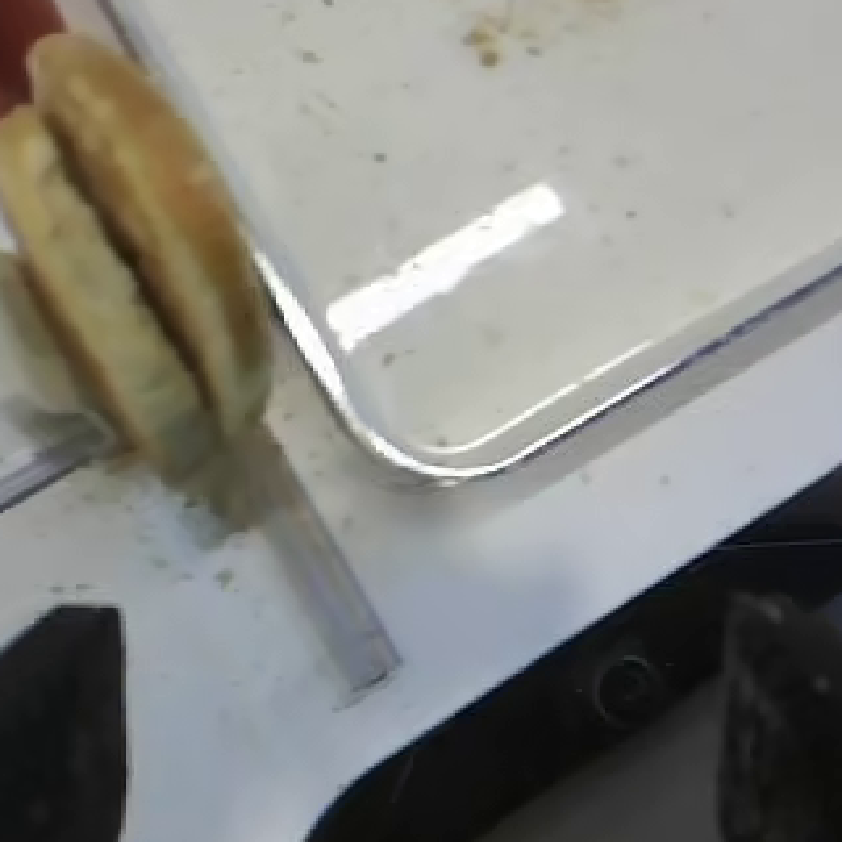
wrist-cam end effector alignment to the bun halves seen at (124, 246):
Left: 5.5 cm, then up: 0.6 cm.
fingertip plane to the bun halves seen at (124, 246):
13.9 cm.
